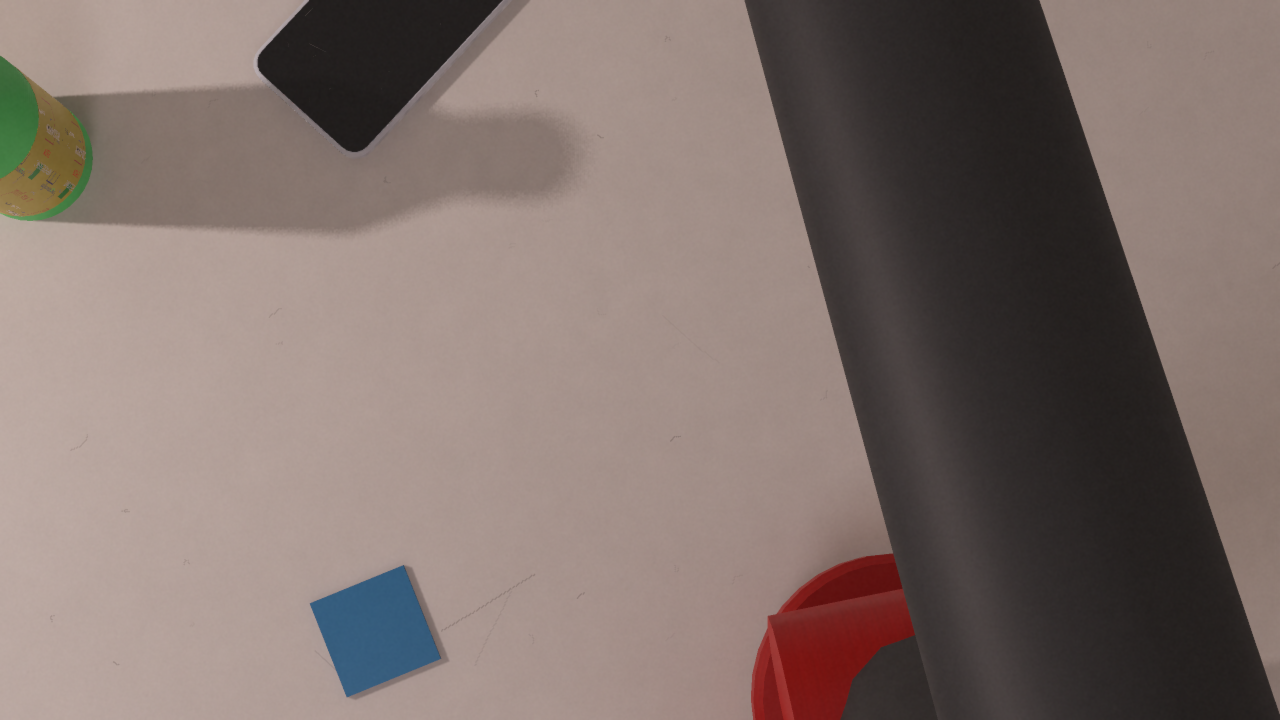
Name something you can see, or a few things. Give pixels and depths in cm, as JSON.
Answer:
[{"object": "tile", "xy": [375, 631], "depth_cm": 111.8}]

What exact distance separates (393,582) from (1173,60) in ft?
1.419

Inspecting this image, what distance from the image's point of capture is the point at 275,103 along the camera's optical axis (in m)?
1.142

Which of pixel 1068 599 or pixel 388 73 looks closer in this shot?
pixel 1068 599

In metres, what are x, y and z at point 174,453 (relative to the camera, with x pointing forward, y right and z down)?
(1.128, -0.213, 0.043)

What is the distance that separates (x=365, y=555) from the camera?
1124 mm

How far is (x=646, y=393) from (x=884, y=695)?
0.253 meters

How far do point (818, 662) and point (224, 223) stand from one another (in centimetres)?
35.7

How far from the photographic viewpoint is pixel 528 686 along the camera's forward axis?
111.9 centimetres

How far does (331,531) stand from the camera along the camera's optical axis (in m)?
1.125

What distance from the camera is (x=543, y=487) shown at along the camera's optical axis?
3.695ft

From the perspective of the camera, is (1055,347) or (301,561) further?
(301,561)

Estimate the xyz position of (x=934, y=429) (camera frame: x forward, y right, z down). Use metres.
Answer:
(0.566, 0.068, 0.016)

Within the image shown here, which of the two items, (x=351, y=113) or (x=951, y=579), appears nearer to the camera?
(x=951, y=579)

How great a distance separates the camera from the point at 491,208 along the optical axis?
113.7 cm

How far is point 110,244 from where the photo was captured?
1136 mm

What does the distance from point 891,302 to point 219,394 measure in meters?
0.603

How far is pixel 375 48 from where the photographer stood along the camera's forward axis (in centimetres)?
113.5
